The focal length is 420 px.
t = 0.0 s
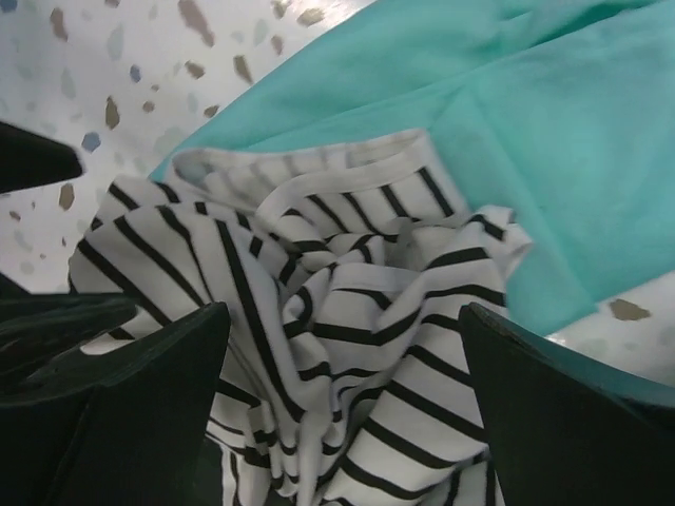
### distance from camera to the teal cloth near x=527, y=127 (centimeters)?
17.6

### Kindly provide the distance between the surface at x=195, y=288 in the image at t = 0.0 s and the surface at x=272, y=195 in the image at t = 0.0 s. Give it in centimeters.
5.3

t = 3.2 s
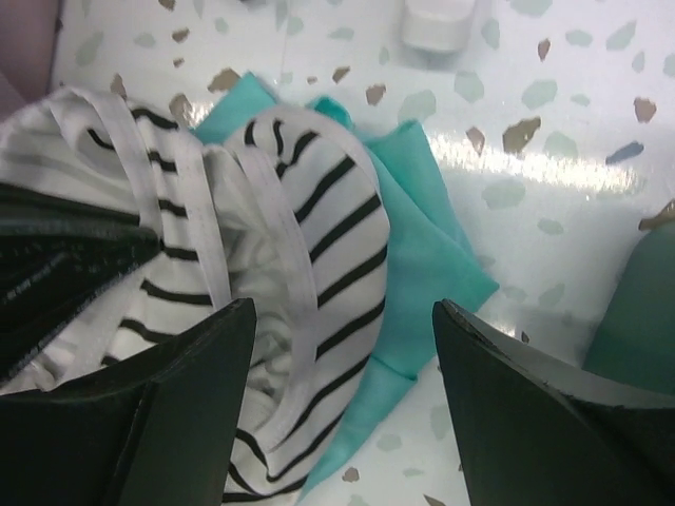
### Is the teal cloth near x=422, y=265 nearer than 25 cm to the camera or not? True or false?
true

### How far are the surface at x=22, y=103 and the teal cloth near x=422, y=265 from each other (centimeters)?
23.0

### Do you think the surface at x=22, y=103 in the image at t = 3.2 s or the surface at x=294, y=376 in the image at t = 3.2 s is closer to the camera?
surface at x=294, y=376 in the image at t = 3.2 s

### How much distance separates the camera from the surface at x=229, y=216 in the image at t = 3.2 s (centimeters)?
16.9

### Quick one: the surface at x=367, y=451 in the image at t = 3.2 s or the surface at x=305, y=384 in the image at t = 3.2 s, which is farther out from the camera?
surface at x=367, y=451 in the image at t = 3.2 s

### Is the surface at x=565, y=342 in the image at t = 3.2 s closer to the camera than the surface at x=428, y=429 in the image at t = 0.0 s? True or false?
false

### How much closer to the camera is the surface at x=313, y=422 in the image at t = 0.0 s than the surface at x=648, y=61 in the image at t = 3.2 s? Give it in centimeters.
3.5

